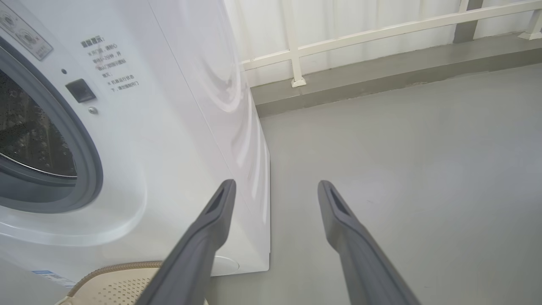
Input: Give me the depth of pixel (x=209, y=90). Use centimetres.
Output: The depth is 30.8 centimetres.
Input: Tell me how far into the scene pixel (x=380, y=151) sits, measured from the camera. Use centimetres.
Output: About 69.3 centimetres from the camera.
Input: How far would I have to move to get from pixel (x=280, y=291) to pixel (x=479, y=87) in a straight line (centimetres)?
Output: 111.2 centimetres or so.
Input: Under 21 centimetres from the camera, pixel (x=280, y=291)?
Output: no
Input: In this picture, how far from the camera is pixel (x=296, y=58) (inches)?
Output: The camera is 41.4 inches from pixel (x=296, y=58).
